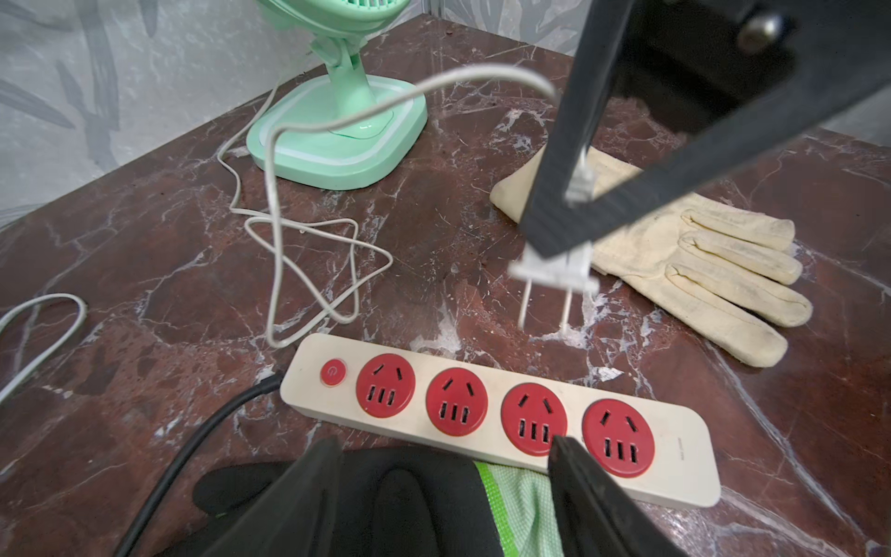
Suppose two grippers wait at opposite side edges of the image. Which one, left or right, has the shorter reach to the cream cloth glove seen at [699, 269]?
right

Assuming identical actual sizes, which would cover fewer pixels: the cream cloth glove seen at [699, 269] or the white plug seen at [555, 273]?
the cream cloth glove

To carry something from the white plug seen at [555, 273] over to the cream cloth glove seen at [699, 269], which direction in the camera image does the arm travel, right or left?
right

